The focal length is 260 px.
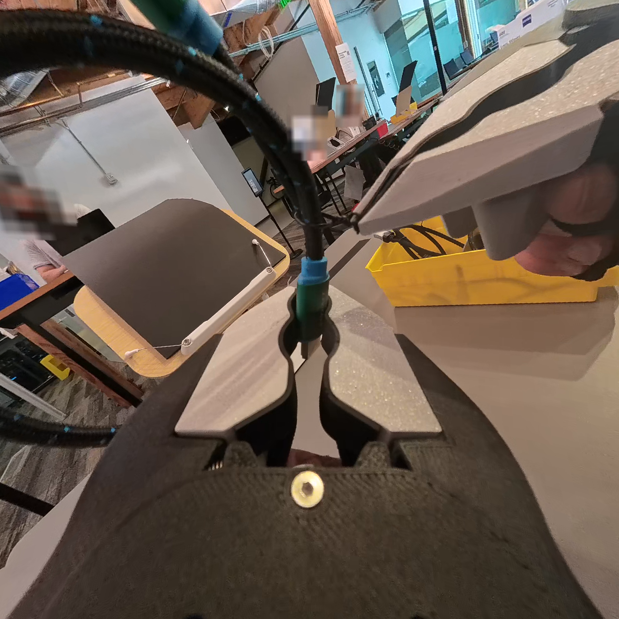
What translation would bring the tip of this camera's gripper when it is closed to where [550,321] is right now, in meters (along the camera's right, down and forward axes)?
(0.302, 0.025, 0.183)

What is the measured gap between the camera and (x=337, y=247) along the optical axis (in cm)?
92.8

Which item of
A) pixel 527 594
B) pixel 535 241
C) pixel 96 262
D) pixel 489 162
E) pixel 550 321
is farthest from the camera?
pixel 96 262

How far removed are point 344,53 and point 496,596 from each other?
5.175 metres

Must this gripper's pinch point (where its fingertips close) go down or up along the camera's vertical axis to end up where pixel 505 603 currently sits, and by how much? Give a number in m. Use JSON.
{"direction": "down", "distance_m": 0.052}

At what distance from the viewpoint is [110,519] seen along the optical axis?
0.048 meters

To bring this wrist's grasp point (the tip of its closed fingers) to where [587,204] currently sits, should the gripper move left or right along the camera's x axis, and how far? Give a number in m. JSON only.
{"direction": "right", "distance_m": 0.100}

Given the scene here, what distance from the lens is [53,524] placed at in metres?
0.519

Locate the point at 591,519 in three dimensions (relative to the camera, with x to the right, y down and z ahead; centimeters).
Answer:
(20.9, 15.6, 19.3)

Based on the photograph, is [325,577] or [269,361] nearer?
[325,577]

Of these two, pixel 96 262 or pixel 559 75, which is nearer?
pixel 559 75

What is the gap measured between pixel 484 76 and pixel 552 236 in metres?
0.080

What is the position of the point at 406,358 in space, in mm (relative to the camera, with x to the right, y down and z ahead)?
(31, 16, 83)

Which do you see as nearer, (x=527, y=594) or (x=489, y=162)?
(x=527, y=594)

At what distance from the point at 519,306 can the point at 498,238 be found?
0.342 meters

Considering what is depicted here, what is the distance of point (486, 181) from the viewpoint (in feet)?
0.253

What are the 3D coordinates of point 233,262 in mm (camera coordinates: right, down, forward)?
(-147, -91, 502)

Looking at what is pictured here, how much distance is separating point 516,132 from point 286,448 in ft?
1.291

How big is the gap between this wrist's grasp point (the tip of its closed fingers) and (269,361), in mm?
68

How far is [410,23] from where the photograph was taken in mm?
4912

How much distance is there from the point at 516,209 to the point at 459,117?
3.8 cm

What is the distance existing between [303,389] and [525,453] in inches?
11.79

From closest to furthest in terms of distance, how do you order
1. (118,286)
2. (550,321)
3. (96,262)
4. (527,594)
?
(527,594) < (550,321) < (118,286) < (96,262)

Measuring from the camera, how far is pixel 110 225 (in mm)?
1554

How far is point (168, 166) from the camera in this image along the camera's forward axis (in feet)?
13.762

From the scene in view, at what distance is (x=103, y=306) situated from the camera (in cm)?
43.2

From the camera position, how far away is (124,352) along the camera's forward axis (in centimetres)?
40.0
